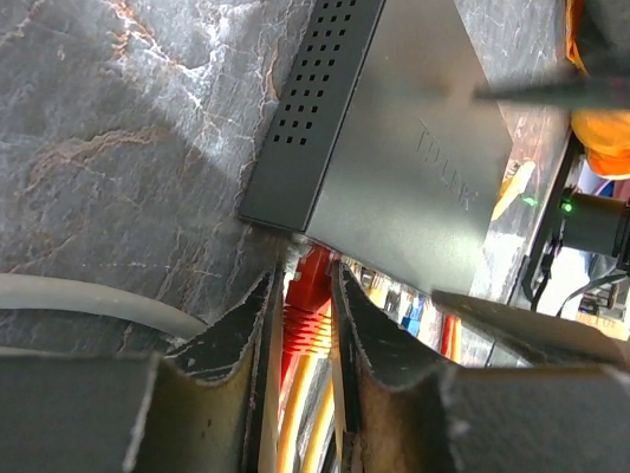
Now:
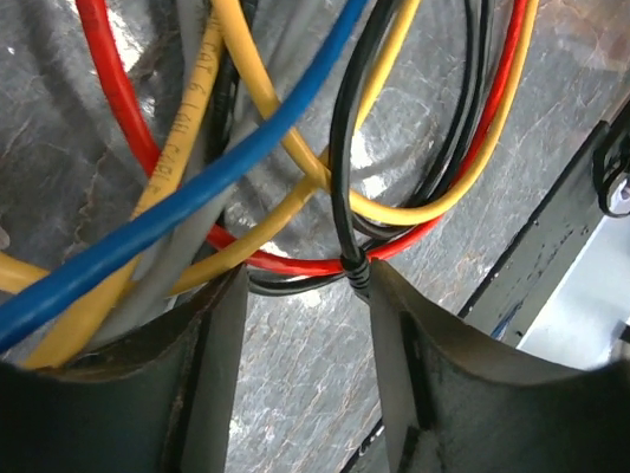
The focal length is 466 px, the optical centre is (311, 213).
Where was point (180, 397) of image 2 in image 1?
on the gripper
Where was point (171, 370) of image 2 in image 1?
on the gripper
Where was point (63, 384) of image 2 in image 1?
on the gripper
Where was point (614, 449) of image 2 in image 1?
on the gripper
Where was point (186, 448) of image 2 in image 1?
on the gripper
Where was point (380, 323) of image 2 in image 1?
on the gripper
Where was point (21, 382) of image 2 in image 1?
on the gripper
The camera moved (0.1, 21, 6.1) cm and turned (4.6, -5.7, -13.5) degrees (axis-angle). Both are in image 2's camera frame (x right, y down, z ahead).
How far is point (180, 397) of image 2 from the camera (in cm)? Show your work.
Match in image 1: it moves with the camera, so can't triangulate
Estimated depth ≈ 7.5 cm
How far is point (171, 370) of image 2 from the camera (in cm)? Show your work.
Match in image 1: it moves with the camera, so can't triangulate
Estimated depth ≈ 7.1 cm
